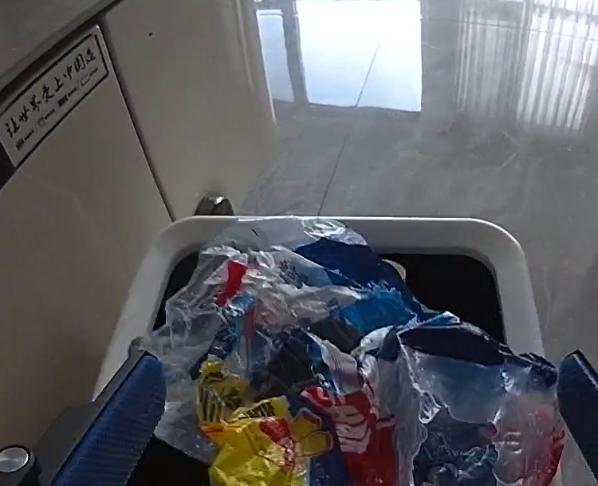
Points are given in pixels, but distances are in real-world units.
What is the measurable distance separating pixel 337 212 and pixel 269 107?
0.24 metres

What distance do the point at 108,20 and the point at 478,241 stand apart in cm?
23.5

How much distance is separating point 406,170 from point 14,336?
61.6cm

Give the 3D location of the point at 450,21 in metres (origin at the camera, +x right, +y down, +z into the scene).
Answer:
(0.371, -0.558, 1.100)

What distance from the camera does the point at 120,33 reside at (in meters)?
0.25

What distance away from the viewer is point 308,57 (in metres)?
1.03

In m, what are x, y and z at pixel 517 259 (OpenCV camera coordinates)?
(0.110, 0.009, 0.231)

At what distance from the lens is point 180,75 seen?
0.32 m

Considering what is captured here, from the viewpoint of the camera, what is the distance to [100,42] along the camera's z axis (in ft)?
0.78

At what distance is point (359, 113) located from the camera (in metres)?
0.85

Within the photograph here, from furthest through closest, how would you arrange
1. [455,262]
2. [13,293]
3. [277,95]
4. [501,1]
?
[501,1] → [277,95] → [455,262] → [13,293]

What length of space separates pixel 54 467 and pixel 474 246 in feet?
0.73

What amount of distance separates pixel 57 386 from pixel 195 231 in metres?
0.12

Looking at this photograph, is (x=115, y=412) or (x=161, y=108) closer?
(x=115, y=412)

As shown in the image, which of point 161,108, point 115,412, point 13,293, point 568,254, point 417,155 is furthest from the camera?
point 417,155

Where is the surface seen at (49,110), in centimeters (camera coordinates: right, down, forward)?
(-12.6, -6.3, 21.5)

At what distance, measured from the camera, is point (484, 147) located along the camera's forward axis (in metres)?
0.74

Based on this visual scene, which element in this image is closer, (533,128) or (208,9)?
(208,9)

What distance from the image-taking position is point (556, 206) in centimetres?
63.1

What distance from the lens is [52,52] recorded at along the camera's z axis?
0.21m

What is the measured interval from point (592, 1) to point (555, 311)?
1220mm

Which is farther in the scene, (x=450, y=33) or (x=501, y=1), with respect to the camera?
(x=501, y=1)

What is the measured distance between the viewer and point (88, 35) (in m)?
0.23
